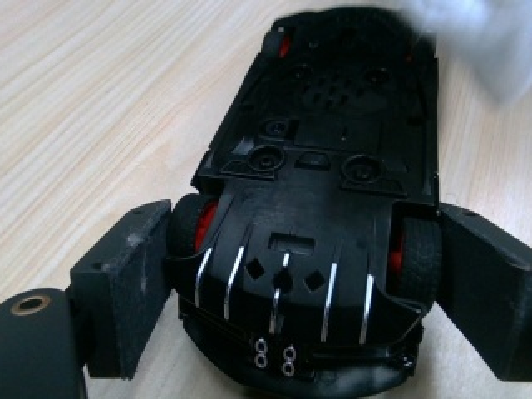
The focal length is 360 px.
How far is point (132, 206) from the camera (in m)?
0.143
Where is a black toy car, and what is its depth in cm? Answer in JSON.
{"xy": [306, 253], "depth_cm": 7.7}
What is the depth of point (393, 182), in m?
0.085
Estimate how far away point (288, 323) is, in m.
0.072
